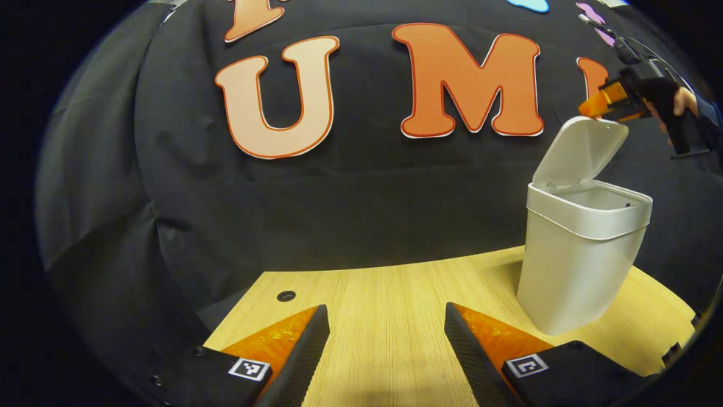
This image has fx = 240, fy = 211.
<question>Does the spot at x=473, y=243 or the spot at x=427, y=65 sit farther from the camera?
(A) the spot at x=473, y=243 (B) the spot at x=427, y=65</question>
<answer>(A) the spot at x=473, y=243</answer>
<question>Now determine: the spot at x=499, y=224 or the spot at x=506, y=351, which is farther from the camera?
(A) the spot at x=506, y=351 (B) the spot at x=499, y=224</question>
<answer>(B) the spot at x=499, y=224</answer>
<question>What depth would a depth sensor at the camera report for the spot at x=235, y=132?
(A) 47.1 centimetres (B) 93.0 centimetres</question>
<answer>(A) 47.1 centimetres</answer>
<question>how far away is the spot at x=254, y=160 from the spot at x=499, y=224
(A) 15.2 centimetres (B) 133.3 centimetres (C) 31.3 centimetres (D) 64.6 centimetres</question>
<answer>(D) 64.6 centimetres</answer>
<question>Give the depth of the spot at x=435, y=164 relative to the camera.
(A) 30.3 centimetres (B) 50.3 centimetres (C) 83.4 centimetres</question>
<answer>(B) 50.3 centimetres</answer>
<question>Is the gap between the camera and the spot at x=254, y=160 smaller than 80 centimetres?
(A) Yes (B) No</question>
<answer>(A) Yes</answer>
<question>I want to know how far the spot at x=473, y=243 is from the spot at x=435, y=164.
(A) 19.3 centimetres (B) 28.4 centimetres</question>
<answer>(B) 28.4 centimetres</answer>
